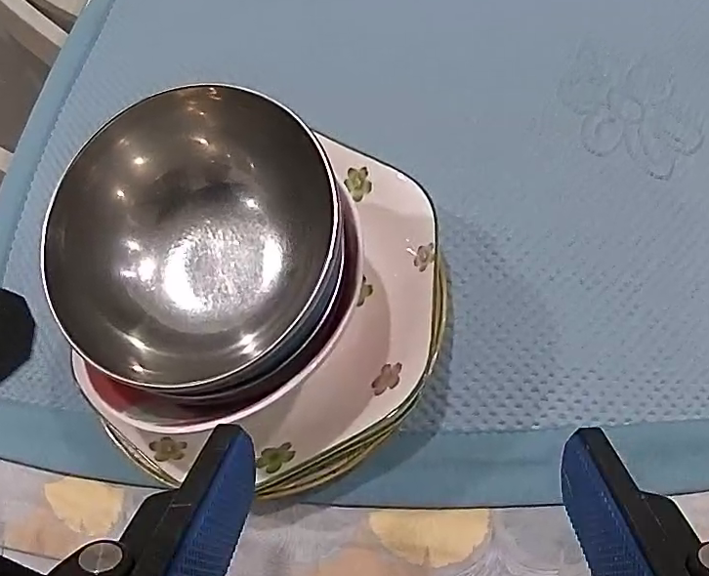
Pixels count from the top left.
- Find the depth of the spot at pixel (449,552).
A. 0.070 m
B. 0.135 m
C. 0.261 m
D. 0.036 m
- C
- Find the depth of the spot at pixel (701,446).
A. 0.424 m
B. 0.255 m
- B
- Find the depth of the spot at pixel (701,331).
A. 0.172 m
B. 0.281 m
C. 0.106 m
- B
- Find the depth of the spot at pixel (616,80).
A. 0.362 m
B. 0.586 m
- A
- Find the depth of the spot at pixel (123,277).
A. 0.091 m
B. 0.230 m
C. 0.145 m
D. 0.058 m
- B
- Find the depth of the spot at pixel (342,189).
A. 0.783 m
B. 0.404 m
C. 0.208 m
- C
